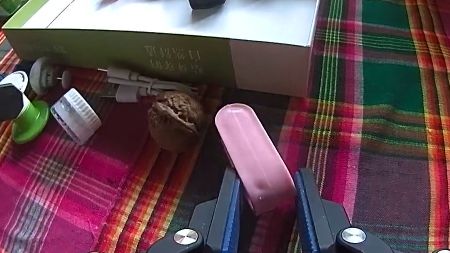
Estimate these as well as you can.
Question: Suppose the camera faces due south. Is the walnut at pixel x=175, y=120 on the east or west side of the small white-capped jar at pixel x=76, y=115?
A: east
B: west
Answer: B

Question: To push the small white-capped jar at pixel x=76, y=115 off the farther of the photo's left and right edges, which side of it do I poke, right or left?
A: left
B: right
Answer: A

